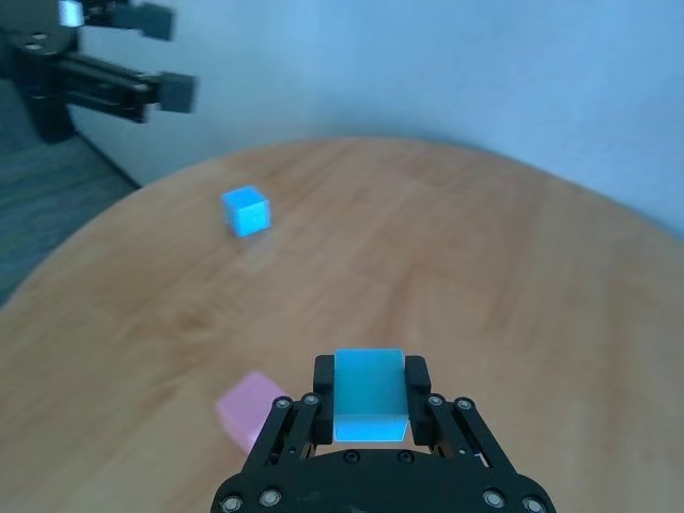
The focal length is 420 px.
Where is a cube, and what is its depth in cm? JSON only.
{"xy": [243, 410], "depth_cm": 22.5}
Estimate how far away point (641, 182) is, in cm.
43.4
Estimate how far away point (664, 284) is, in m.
0.357
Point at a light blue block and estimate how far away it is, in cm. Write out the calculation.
Pixel: (369, 410)
Edges: (370, 350), (370, 441)
Apparent size = 441 − 350 = 91 px
Physical size ≈ 3.6 cm
Distance from the camera = focal length × physical size ÷ apparent size = 420 × 3.6 ÷ 91 = 16.6 cm
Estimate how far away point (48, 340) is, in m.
0.290
